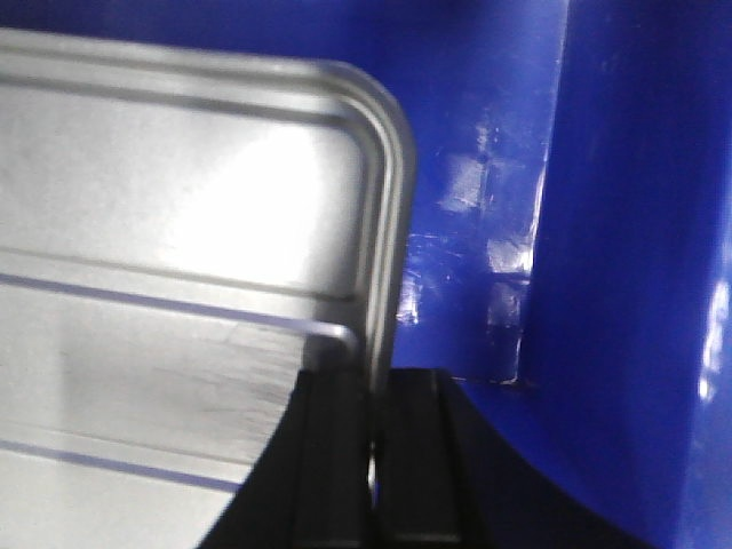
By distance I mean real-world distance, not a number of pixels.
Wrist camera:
The spot at pixel 225,408 and the spot at pixel 372,259 sit about 4.9cm from each other.
The spot at pixel 435,469 and the spot at pixel 149,531 sit about 8.9cm from each other.
The spot at pixel 310,277 and the spot at pixel 358,515 sit about 5.5cm from each other.
The range from the camera to the spot at pixel 372,259 is 11.3cm.
From where the picture was taken, the spot at pixel 358,515 is about 7.3cm away.
The spot at pixel 310,277 lies at roughly 11.8cm from the camera.
The z-distance from the camera to the spot at pixel 149,531 is 13.6cm.
The distance from the camera to the spot at pixel 435,469 is 8.2cm.
